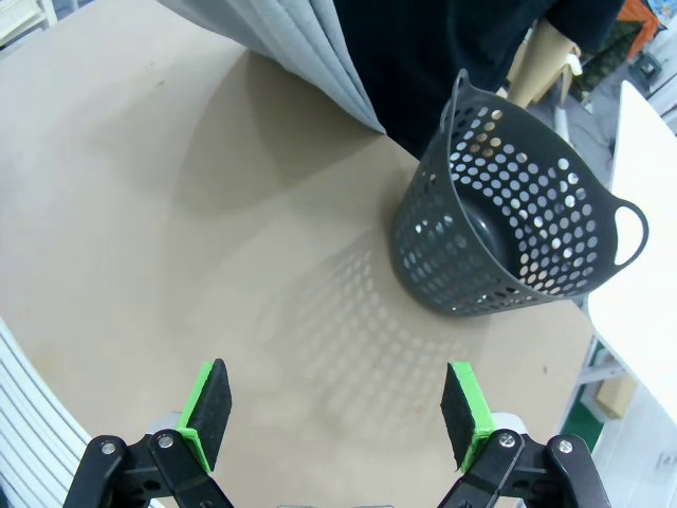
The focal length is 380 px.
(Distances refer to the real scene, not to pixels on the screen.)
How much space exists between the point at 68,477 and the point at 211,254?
33.0cm

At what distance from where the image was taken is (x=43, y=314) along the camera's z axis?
36.7cm

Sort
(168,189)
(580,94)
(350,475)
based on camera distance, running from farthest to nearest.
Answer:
(580,94) > (168,189) > (350,475)

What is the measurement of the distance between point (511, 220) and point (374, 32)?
1.110 feet

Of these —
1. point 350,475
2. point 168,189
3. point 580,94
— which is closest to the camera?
point 350,475

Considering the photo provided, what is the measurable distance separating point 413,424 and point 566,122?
7.987 feet

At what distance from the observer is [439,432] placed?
43.9 centimetres

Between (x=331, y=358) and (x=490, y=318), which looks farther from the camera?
(x=490, y=318)

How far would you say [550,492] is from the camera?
0.08m

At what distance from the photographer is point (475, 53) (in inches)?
17.49

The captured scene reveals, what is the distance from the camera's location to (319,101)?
1.893ft

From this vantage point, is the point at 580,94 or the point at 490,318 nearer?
the point at 490,318

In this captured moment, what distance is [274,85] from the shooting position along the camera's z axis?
568 mm

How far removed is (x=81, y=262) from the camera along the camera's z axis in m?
0.40

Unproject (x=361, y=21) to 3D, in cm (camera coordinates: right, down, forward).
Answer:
(3.2, -34.5, 47.3)

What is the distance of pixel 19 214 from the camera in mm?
396

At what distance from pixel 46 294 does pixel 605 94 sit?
380.6 cm

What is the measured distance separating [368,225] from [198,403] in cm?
42.7

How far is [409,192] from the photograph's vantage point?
431mm

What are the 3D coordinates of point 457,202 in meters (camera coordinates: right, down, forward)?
(0.100, -0.051, 0.311)

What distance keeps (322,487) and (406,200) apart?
1.136ft

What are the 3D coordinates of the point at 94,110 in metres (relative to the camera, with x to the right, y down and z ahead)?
(-0.377, -0.237, 0.477)

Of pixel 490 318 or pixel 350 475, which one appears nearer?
pixel 350 475
